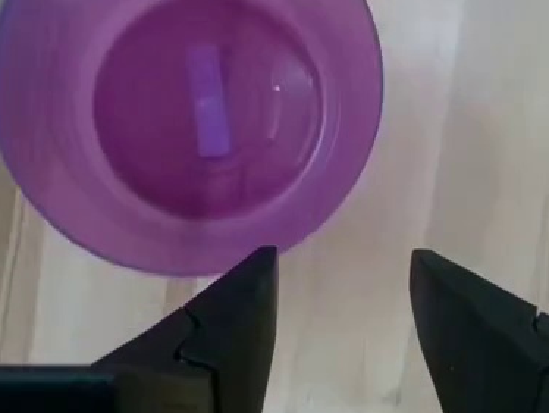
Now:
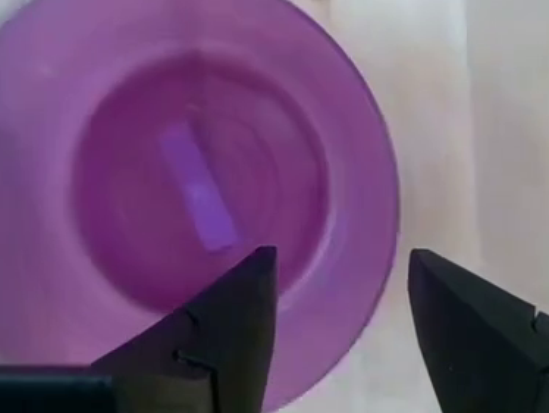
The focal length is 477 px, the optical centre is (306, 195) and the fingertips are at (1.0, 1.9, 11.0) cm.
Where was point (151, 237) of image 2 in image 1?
[156, 133]
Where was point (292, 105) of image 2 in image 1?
[307, 59]
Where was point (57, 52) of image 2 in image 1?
out of view
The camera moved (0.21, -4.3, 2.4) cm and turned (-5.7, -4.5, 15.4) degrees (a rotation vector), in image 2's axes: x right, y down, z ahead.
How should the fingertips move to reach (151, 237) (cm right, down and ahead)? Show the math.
Match in image 1: (156, 133)
Lens distortion: small
With the camera's turn undone = (156, 133) rotated by (5.7, 4.5, -15.4) degrees = (177, 124)
Shift in y = 124 - 237 = -113 px
Pixels from centre = 124 - 195 = -71 px
Depth = (focal length × move down - pixels from centre × move ahead) / shift = (477 × (-4.3) - (-71) × 2.4) / (-113) = (-2051.1 - (-170.4)) / (-113) = -1880.7 / (-113) = 16.6 cm
Right of the camera = (x - centre x) × depth / focal length = (151 - 306) × 16.6 / 477 = -5.4 cm
Down from the camera = (y - centre y) × depth / focal length = (237 - 195) × 16.6 / 477 = 1.5 cm
From the fingertips = (right, down, depth) - fingertips = (-5.4, 1.5, 16.6) - (1.0, 1.9, 11.0) = (-6.4, -0.4, 5.6) cm
If I closed now, would that point be between the fingertips? no
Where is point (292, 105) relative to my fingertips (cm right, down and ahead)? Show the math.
Match in image 1: (307, 59)
Lens distortion: small
With the camera's turn undone = (307, 59) rotated by (5.7, 4.5, -15.4) degrees = (301, 6)
Shift in y = 6 - 105 = -99 px
Pixels from centre = 6 - 195 = -189 px
Depth = (focal length × move down - pixels from centre × move ahead) / shift = (477 × (-4.3) - (-189) × 2.4) / (-99) = (-2051.1 - (-453.6)) / (-99) = -1597.5 / (-99) = 16.1 cm
Right of the camera = (x - centre x) × depth / focal length = (292 - 306) × 16.1 / 477 = -0.5 cm
Down from the camera = (y - centre y) × depth / focal length = (105 - 195) × 16.1 / 477 = -3.0 cm
From the fingertips = (right, down, depth) - fingertips = (-0.5, -3.0, 16.1) - (1.0, 1.9, 11.0) = (-1.5, -4.9, 5.1) cm
If I closed now, would that point be between the fingertips? no
